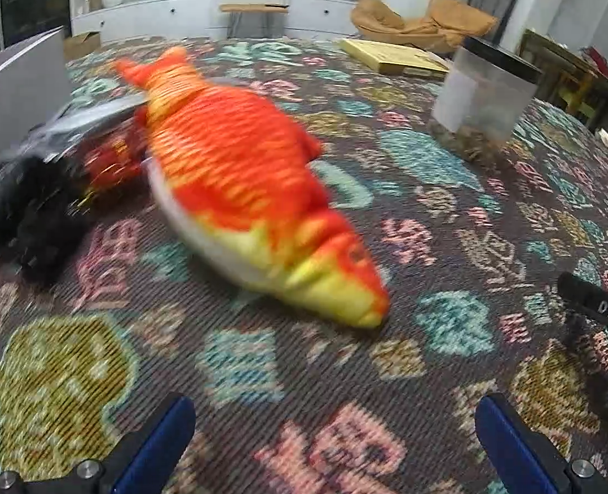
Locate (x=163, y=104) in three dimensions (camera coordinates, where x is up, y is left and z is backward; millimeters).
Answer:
(82, 79, -167)

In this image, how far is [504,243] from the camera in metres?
0.226

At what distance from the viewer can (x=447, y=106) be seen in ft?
0.947

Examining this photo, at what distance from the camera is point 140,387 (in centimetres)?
12.8

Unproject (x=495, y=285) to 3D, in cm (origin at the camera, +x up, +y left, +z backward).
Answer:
(-2.2, -12.5, -19.5)

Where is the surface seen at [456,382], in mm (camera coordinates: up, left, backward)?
(-66, -76, -147)

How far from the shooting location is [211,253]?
0.502ft

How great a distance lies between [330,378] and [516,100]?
293 mm

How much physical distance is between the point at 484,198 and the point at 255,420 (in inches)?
9.83

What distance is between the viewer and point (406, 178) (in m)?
0.260

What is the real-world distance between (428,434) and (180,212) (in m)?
0.153

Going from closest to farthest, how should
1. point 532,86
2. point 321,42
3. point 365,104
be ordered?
point 532,86 → point 365,104 → point 321,42

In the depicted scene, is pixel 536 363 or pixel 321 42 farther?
pixel 321 42

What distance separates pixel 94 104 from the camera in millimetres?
307

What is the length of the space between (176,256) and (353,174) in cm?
14.2

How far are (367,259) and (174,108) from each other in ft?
0.428

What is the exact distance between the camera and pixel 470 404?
5.48 inches

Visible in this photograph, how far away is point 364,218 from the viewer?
21.9 centimetres

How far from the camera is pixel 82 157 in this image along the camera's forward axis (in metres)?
0.178

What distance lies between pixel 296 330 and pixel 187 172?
9.1 cm

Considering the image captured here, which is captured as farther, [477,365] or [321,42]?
[321,42]

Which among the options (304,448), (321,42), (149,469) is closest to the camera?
(149,469)

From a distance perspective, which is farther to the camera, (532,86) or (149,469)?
(532,86)
